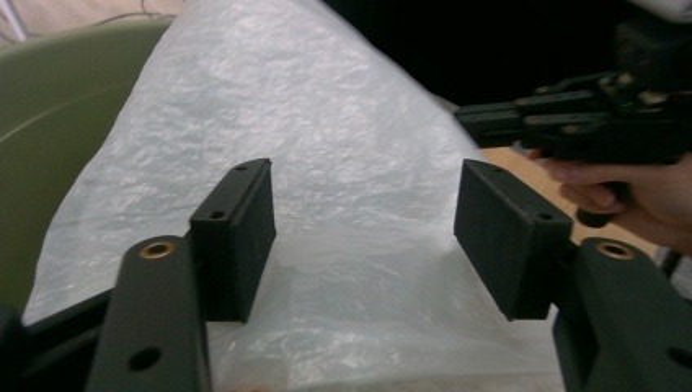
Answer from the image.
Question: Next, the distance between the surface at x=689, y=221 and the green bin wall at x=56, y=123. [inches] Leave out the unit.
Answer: 14.4

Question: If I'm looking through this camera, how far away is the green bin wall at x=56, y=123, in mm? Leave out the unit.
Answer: 177

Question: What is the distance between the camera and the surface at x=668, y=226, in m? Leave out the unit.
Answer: 0.237

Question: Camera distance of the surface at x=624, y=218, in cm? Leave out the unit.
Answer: 25.1

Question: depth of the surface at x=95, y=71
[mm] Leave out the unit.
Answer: 184

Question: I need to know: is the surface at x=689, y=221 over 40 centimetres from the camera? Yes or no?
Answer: no

